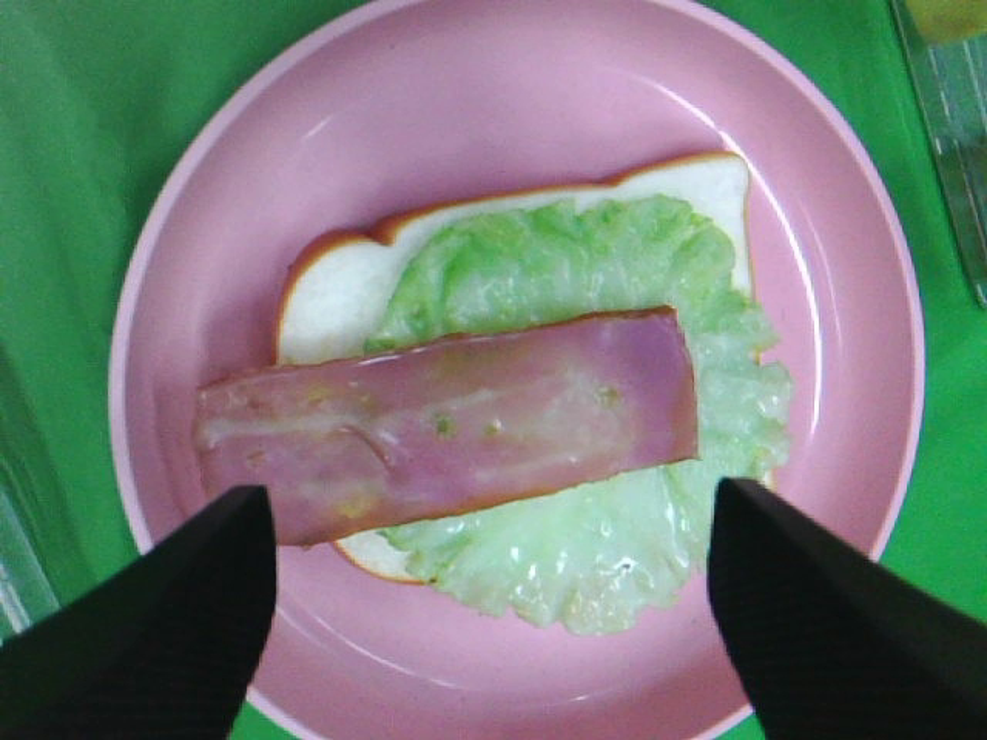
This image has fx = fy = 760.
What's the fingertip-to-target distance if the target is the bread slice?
3.5 inches

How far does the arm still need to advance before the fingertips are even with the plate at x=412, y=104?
4.1 inches

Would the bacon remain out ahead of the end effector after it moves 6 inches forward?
no

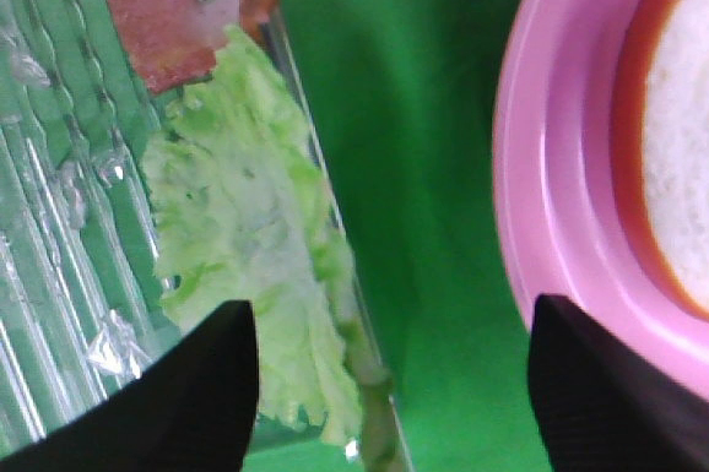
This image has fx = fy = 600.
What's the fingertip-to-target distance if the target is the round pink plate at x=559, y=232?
2.3 inches

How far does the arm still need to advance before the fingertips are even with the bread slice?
1.4 inches

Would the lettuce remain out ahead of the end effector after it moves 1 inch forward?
yes

